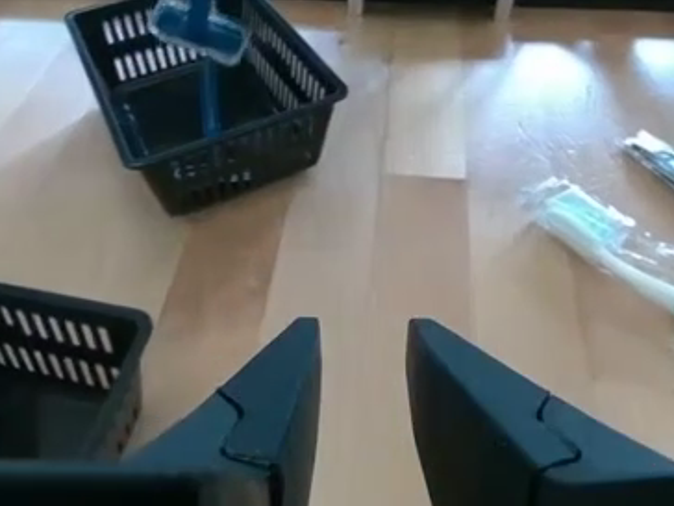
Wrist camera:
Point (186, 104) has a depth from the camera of 36.4 cm.
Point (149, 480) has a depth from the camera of 3.5 cm.
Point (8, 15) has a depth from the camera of 44.0 cm.
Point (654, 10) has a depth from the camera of 43.2 cm.
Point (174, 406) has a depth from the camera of 24.1 cm.
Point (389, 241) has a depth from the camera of 29.7 cm.
